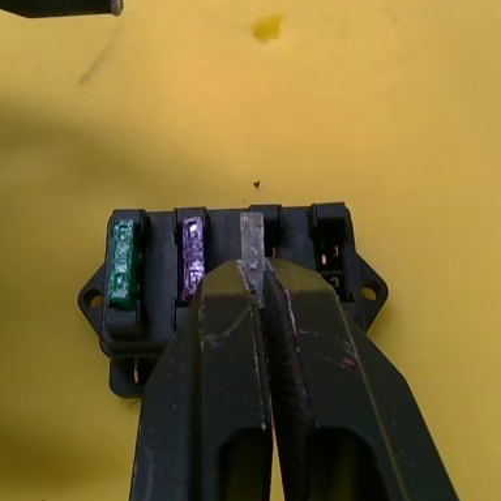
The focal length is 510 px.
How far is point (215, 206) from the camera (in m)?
0.159
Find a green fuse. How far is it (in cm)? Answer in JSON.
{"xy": [123, 234], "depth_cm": 12.5}
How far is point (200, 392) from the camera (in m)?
0.063
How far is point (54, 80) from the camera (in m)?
0.181
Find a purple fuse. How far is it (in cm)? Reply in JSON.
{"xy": [192, 225], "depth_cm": 13.0}
